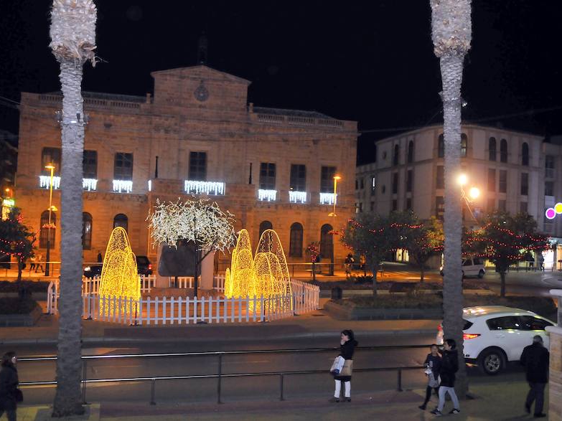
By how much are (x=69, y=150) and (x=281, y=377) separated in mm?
5478

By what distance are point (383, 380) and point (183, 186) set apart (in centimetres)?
2806

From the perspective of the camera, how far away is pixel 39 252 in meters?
41.9

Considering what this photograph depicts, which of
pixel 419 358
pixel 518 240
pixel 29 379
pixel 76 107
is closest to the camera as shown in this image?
pixel 76 107

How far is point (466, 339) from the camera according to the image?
13413 mm

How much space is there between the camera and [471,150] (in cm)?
5555

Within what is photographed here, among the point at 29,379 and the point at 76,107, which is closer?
the point at 76,107

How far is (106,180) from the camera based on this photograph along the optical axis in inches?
1714

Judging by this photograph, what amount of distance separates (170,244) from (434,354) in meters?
14.1

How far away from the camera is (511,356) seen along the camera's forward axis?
44.8ft

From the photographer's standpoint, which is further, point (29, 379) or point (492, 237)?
point (492, 237)

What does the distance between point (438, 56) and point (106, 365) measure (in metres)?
10.6

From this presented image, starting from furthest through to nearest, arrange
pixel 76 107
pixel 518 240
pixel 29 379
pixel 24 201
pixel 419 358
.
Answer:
pixel 24 201, pixel 518 240, pixel 419 358, pixel 29 379, pixel 76 107

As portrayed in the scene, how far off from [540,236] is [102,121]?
32708 millimetres

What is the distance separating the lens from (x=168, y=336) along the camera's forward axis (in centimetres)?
1736

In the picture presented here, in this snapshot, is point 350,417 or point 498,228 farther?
point 498,228

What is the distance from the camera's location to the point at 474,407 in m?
9.98

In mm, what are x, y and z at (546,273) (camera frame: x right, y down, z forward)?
(24441, 5816, 50412)

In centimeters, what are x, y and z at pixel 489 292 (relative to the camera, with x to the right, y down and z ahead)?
(1076, 427, 2826)

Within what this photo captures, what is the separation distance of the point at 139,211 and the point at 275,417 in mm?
36264

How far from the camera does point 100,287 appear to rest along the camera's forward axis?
23125 millimetres

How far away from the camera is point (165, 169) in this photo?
44567mm

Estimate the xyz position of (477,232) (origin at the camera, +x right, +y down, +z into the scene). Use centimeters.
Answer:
(1002, 113, 2784)
